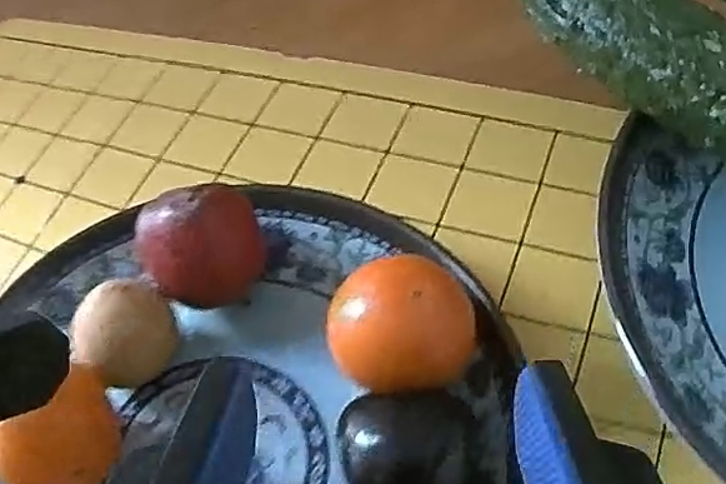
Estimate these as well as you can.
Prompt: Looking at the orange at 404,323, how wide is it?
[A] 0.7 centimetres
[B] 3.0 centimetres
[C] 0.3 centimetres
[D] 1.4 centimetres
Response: [B] 3.0 centimetres

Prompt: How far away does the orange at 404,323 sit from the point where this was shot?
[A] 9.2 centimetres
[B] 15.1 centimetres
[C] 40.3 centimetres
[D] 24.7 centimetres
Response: [B] 15.1 centimetres

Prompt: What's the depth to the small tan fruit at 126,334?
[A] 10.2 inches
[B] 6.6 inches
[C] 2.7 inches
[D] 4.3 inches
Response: [B] 6.6 inches

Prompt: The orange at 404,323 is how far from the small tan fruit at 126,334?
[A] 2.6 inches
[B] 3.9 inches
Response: [A] 2.6 inches

